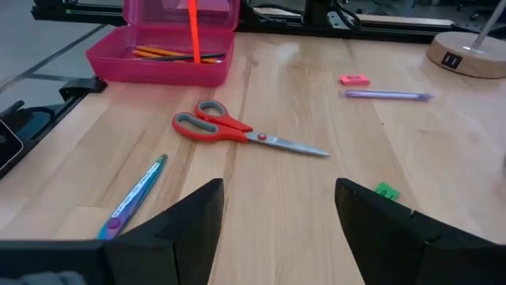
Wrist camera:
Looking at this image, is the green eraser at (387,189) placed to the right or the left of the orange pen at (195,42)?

right

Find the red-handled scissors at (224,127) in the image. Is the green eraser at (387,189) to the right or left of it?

right

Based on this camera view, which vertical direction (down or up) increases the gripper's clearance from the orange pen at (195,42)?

down

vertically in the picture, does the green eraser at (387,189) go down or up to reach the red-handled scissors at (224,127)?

up

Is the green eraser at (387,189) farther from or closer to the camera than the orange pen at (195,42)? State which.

closer

